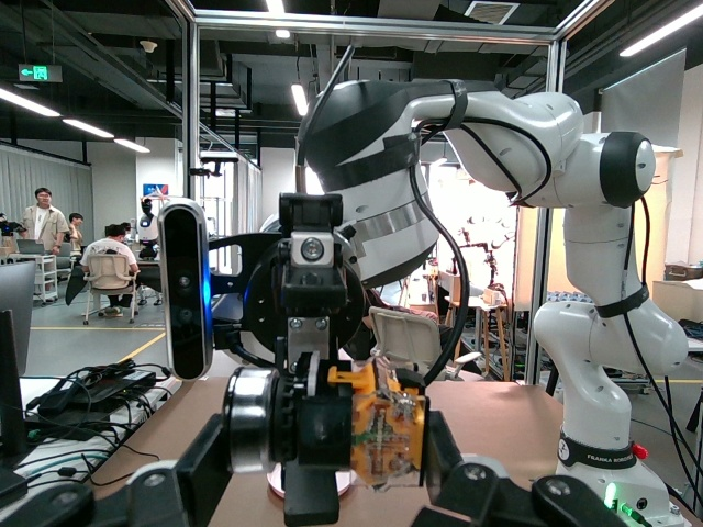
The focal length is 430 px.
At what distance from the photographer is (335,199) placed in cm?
20.7

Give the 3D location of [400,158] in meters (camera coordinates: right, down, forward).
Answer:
(0.039, -0.095, 0.370)

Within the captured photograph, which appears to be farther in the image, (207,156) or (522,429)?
(207,156)

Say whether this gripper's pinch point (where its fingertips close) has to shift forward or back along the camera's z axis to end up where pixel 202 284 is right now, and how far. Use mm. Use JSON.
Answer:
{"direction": "forward", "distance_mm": 59}

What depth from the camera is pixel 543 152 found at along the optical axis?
51.4cm

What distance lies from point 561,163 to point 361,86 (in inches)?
12.74

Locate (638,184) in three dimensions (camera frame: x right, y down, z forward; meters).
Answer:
(0.372, -0.109, 0.553)

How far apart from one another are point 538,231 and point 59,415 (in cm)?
145.0

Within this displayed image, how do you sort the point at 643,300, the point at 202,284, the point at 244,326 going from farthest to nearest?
the point at 643,300, the point at 244,326, the point at 202,284

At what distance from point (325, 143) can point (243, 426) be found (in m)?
0.274

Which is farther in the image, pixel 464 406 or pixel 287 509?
pixel 464 406

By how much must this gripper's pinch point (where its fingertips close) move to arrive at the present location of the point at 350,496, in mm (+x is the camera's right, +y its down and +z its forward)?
(2, 390, 673)

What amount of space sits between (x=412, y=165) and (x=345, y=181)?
0.063 metres

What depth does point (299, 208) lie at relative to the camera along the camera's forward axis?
8.04 inches

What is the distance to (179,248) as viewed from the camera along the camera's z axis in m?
0.216

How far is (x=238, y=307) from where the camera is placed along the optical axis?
26.3 cm

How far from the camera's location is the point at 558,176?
580 millimetres

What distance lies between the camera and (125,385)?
1237 mm

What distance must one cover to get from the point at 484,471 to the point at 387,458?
0.117ft

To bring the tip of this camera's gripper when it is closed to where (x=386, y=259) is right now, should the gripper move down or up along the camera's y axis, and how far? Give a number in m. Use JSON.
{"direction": "up", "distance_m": 0.070}

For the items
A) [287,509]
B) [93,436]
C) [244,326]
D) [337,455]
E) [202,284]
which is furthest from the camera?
[93,436]

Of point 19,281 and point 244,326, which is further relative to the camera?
point 19,281

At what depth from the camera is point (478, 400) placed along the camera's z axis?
4.444 ft

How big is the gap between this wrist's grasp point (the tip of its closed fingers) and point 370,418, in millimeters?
34

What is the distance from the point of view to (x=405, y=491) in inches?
33.97

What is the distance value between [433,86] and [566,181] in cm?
26.6

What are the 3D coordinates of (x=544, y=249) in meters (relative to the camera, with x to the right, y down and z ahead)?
(0.600, -0.059, 1.345)
